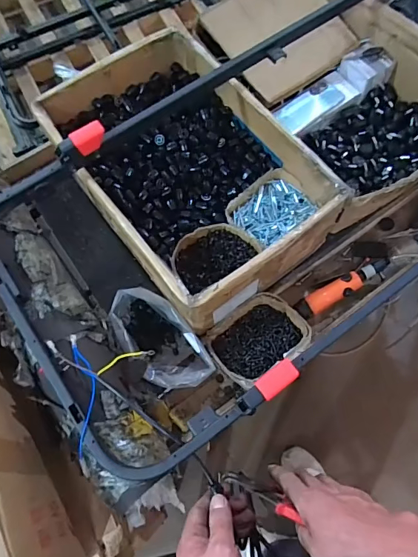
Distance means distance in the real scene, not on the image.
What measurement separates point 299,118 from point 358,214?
25.8cm

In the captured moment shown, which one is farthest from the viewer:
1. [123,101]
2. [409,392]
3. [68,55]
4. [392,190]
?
[68,55]

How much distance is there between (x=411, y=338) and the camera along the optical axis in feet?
4.877

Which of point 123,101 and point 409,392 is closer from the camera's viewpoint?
point 123,101

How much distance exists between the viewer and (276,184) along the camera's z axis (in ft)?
2.790

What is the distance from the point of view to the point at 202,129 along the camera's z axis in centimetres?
87.1

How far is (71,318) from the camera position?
2.088 ft

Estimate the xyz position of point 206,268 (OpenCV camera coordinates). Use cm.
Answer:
(-0.5, -1.9, 79.3)

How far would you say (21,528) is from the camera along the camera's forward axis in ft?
1.621

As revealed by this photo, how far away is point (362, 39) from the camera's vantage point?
942 mm

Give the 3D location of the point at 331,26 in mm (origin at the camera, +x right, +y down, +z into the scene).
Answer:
(268, -551, 909)

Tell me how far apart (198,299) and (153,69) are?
1.887 ft

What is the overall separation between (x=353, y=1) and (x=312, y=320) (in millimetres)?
630

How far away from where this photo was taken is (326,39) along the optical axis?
91.3 cm

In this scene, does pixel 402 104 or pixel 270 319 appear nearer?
pixel 270 319

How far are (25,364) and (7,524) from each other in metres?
0.205

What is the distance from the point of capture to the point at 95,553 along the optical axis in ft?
2.253

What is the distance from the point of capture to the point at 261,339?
0.771 m

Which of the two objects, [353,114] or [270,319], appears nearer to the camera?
[270,319]

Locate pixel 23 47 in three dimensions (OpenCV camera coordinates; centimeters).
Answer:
(-83.0, -103.6, 186.2)

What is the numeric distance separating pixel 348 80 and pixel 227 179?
0.358 m

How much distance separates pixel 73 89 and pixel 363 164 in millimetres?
621

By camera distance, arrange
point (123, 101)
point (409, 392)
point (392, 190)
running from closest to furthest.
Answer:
point (392, 190) → point (123, 101) → point (409, 392)
